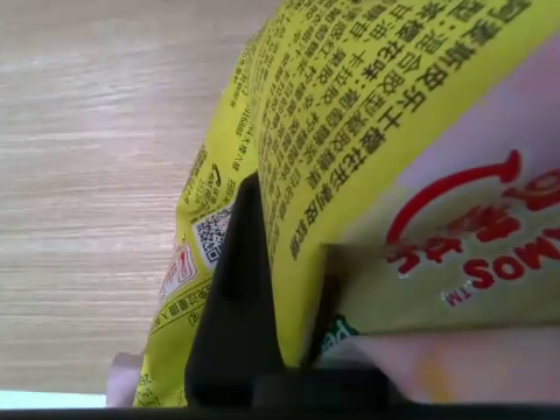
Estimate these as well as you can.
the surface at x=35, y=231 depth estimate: 10.2 inches
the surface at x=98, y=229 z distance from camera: 10.0 inches
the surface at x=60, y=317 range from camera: 10.5 inches
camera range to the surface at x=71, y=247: 10.2 inches
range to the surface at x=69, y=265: 10.3 inches
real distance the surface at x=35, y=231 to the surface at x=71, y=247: 1.2 inches
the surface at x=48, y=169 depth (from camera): 10.0 inches
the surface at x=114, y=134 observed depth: 9.7 inches
